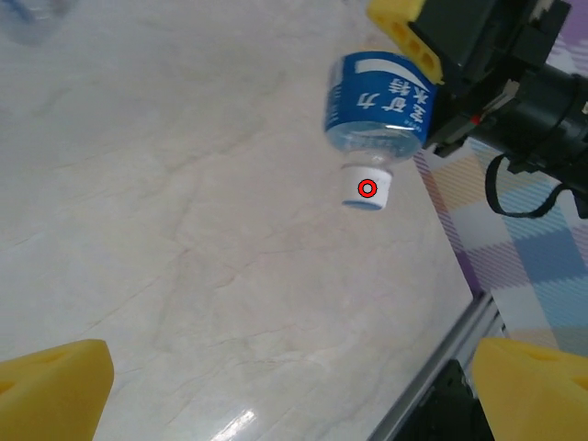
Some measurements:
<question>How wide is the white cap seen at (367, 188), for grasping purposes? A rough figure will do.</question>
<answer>3 centimeters.</answer>
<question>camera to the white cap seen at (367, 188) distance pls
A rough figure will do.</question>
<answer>21 centimeters.</answer>
